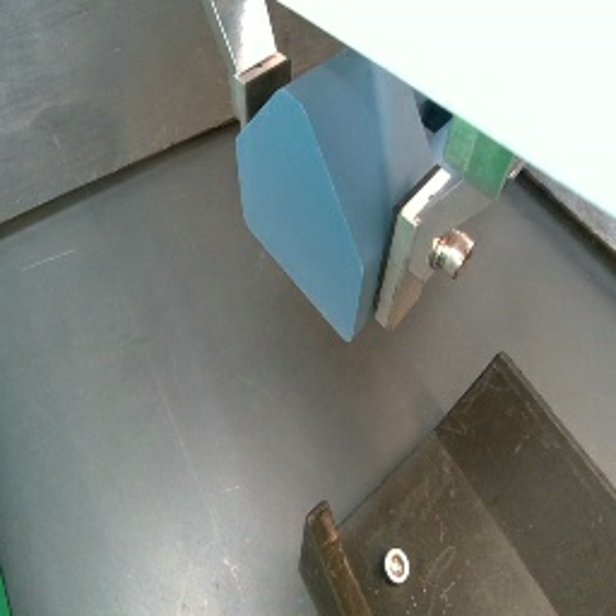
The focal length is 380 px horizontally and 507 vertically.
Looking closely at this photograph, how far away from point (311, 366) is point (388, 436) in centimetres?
4.6

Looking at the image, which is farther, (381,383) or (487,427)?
(381,383)

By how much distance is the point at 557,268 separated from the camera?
22.8 cm

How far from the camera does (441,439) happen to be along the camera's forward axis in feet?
0.567

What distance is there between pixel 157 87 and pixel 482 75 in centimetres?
23.2

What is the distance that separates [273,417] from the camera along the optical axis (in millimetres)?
183

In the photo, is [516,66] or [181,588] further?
[181,588]

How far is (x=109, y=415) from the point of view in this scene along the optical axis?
180 mm

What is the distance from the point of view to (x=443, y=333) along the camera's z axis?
20.6 centimetres

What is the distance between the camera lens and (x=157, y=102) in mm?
245

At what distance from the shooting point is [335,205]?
0.114 meters

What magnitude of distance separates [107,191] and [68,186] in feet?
0.071

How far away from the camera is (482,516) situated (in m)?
0.159

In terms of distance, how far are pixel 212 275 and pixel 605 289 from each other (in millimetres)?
232

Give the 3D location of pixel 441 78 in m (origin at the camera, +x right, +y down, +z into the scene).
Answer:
(0.026, -0.033, 0.070)

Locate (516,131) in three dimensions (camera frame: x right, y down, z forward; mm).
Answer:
(37, -23, 64)

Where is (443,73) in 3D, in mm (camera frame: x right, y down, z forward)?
(27, -33, 70)

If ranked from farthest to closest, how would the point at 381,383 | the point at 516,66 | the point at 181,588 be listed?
1. the point at 381,383
2. the point at 181,588
3. the point at 516,66

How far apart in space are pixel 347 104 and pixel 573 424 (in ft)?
0.545

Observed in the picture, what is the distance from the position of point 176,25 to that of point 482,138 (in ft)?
0.740

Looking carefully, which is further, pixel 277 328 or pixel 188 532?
pixel 277 328

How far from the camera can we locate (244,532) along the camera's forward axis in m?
0.160

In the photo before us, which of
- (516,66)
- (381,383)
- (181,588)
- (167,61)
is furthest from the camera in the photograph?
(167,61)
